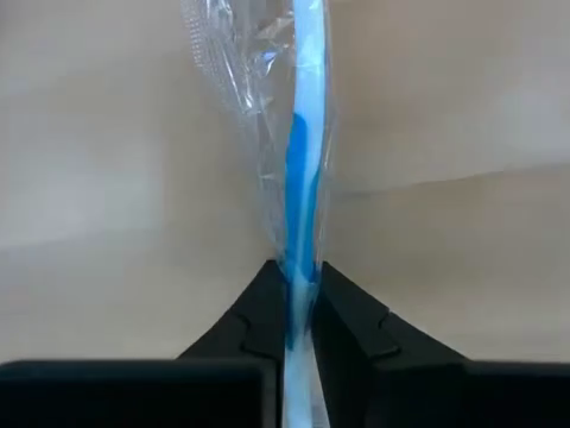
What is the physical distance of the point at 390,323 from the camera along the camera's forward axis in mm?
70

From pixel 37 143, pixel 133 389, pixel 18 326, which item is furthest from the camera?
pixel 18 326

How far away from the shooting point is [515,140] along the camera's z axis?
0.08 m

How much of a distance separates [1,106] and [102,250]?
0.05 meters

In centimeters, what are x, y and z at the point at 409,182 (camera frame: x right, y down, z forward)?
(2.8, -0.7, 9.0)

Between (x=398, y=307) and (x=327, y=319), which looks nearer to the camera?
(x=327, y=319)

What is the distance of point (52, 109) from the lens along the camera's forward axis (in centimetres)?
9.4

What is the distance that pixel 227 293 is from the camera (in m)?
0.11

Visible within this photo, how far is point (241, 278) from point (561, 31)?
3.44 inches

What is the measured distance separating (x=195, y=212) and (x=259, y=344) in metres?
0.05

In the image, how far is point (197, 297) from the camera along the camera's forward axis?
10.9 centimetres

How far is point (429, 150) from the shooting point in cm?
8.7

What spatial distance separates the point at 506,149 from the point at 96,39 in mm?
95

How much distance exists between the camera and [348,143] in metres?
0.09

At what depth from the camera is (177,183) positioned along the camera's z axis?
0.10m

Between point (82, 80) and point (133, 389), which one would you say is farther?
point (82, 80)

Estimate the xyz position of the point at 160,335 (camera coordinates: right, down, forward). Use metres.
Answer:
(-0.038, 0.037, 0.115)
